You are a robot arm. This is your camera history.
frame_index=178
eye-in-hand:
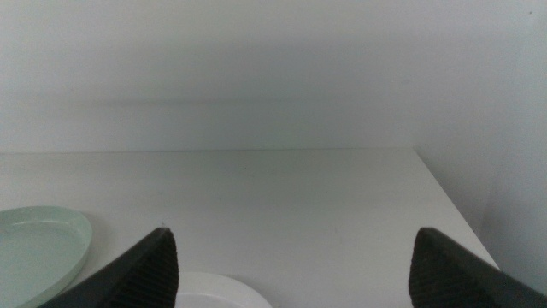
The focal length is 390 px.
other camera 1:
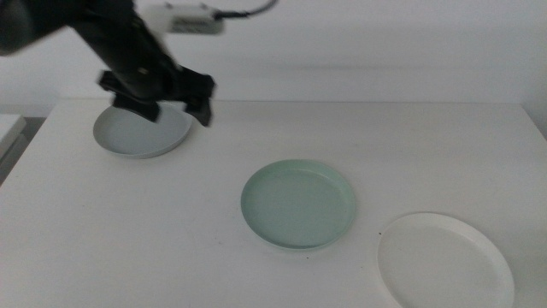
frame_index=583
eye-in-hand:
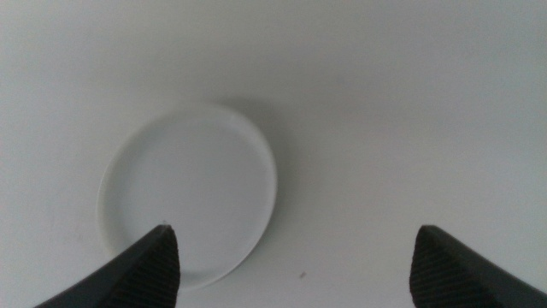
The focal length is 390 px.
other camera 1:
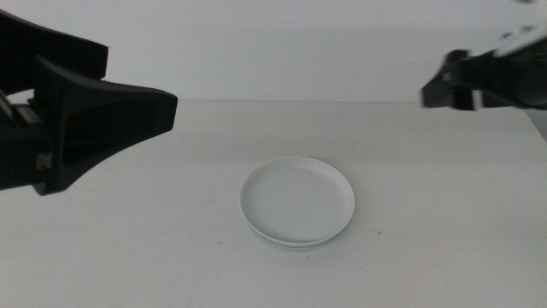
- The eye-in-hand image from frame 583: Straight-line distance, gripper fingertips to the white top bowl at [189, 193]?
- 32.3 cm
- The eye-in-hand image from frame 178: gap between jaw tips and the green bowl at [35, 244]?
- 41.8 cm
